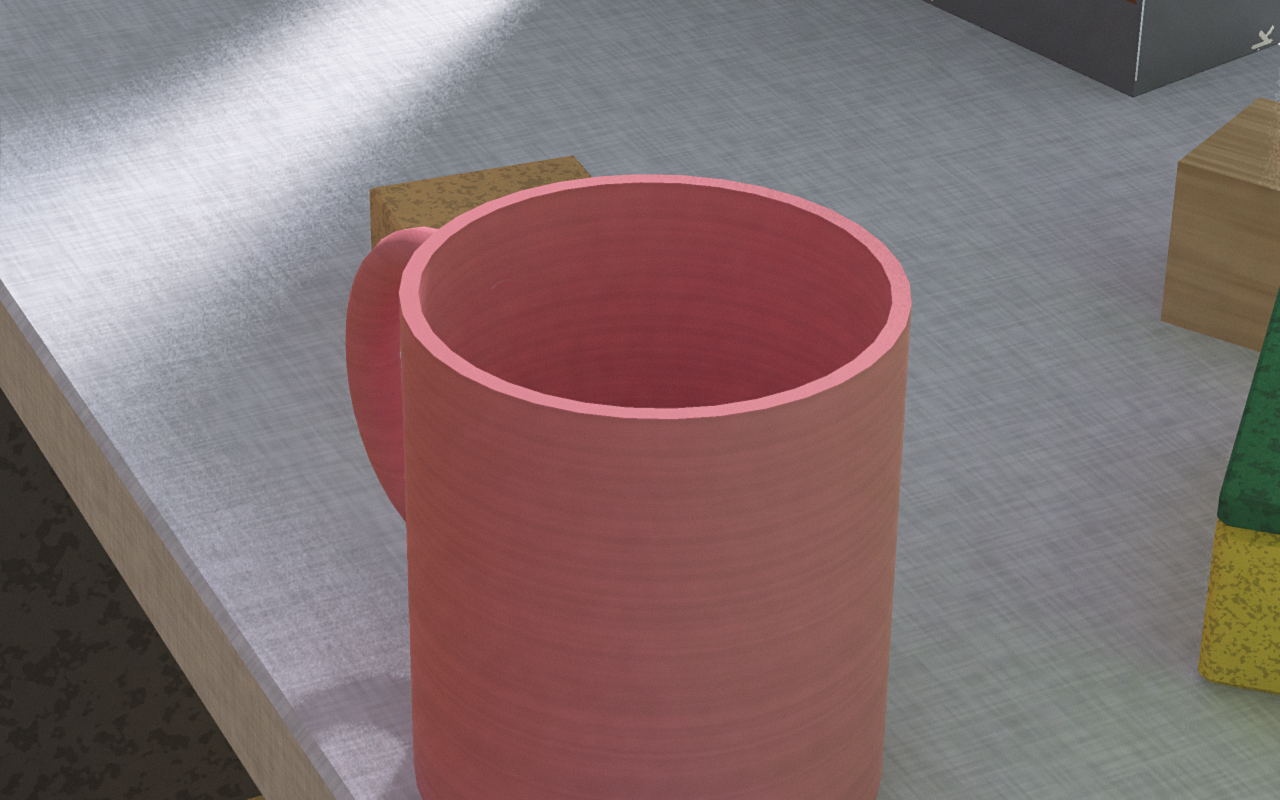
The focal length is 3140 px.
Need to know how much deeper the surface at [1175, 735] is than the mug seen at [640, 527].

7.8cm

In this picture, how far from the camera is the surface at [843, 580]?

48.8cm

Tell me how far into the scene the surface at [634, 457] sits, measured from the camera.

46.2cm

I'm checking: the surface at [1262, 350] further than 30cm from the camera?

yes

depth from camera for the surface at [570, 648]

48.1cm

How far away does the surface at [784, 778] sit from the point where this was shot?

49.9cm

